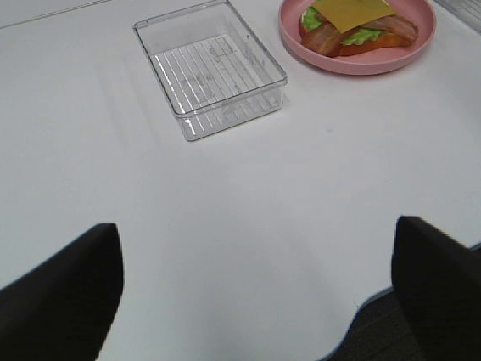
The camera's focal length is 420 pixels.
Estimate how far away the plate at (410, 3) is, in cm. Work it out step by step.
Actual size: about 20.2 cm
Edges: (280, 24), (435, 24)
Size in the image = 435 - 280 = 155 px
Distance = focal length * actual size / size in the image = 420 * 20.2 / 155 = 54.7 cm
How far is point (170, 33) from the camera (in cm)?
56.7
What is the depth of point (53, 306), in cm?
8.3
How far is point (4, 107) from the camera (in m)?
0.52
